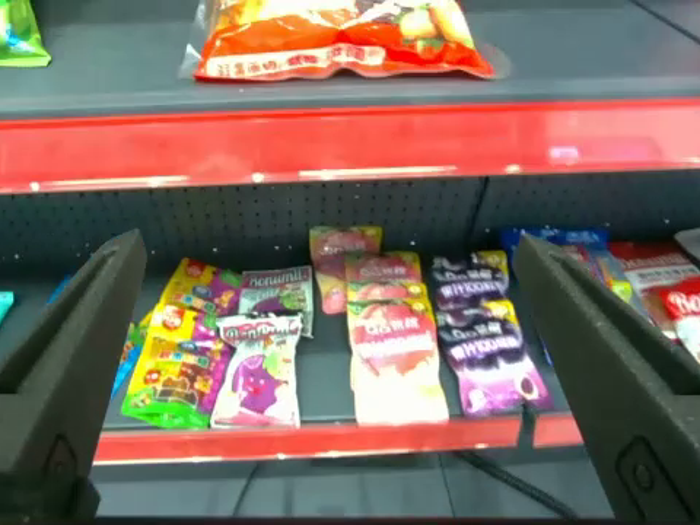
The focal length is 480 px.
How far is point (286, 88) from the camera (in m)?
0.279
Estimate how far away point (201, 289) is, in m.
0.693
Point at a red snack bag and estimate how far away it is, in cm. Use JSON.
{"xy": [279, 38], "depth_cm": 28.0}
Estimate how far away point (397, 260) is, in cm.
72.5
